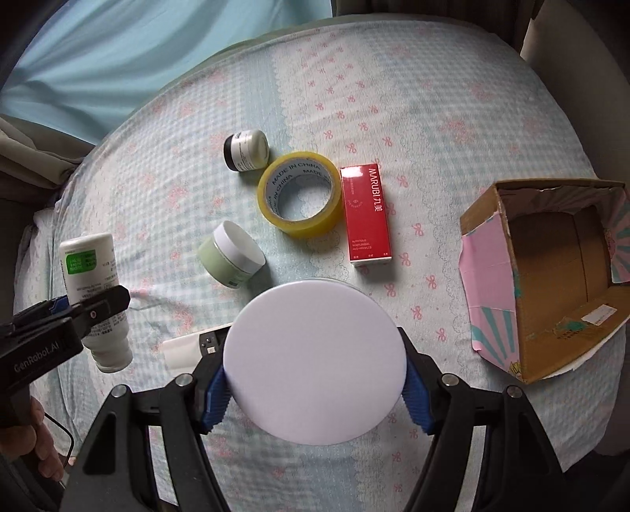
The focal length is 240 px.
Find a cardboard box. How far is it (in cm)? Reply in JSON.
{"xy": [364, 203], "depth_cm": 23.5}
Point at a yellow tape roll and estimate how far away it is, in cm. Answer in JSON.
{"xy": [296, 164], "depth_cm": 26.0}
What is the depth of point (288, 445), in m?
0.268
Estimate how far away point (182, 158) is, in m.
0.334
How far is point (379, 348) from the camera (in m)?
0.085
